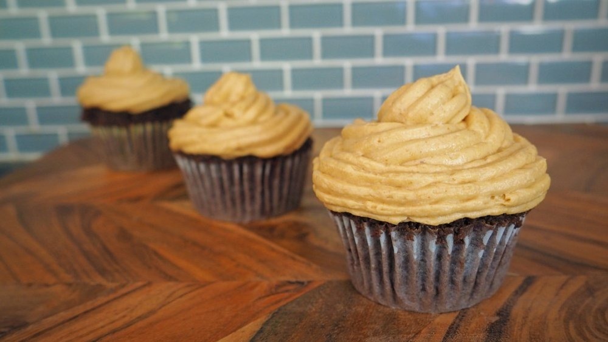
### Determine the length of the blue subway tile at (535, 41). In cm, please. Just the number.
4.8

### What's the depth of the blue subway tile at (535, 41) in this frame (cm)? Just the number.
80.3

